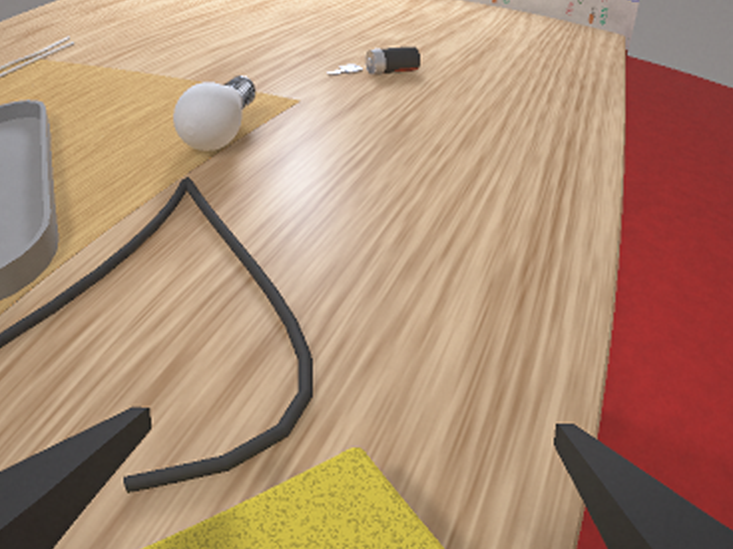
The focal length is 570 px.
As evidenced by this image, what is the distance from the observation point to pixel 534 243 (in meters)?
0.33

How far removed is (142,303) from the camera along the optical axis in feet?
0.91

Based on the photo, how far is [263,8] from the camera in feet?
2.55

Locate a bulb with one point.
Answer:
(212, 112)

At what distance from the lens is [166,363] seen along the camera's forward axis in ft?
0.81

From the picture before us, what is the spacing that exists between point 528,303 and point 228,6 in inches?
28.70

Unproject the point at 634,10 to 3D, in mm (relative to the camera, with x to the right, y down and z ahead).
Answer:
(425, -427, 773)

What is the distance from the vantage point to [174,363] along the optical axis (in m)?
0.25

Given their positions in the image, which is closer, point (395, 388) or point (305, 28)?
point (395, 388)

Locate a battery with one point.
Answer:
(393, 60)

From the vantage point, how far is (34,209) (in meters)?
0.34

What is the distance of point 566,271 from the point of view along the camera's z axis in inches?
12.14

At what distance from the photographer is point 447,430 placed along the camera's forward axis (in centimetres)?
22.4

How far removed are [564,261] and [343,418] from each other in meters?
0.17

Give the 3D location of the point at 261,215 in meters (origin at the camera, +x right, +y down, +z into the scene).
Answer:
(-0.064, -0.036, 0.340)

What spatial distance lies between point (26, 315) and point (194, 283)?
0.10m

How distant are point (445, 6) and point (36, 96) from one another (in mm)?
617
